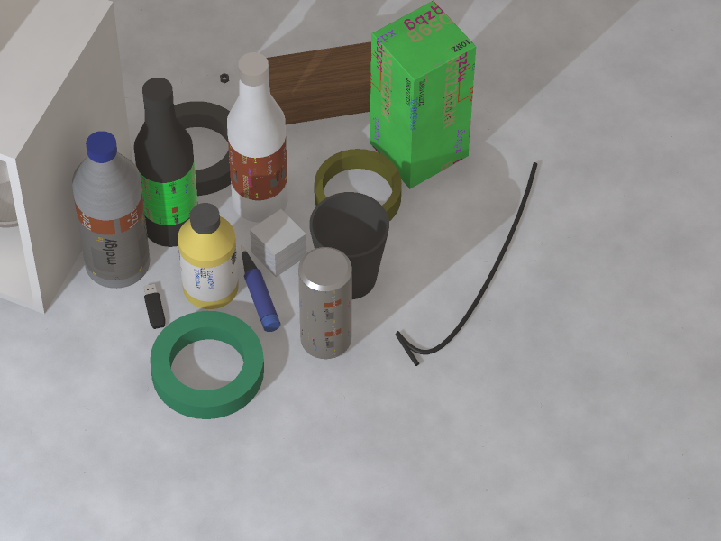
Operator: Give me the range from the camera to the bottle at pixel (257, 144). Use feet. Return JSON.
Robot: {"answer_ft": 8.1}
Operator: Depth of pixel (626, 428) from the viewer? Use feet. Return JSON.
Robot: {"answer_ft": 8.0}
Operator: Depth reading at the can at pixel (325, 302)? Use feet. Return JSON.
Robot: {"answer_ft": 7.8}
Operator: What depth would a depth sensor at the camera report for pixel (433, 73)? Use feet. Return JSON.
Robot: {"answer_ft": 8.1}
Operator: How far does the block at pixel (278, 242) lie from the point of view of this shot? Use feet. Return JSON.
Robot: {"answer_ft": 8.2}
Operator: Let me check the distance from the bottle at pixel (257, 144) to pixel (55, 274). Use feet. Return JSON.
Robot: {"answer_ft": 0.8}
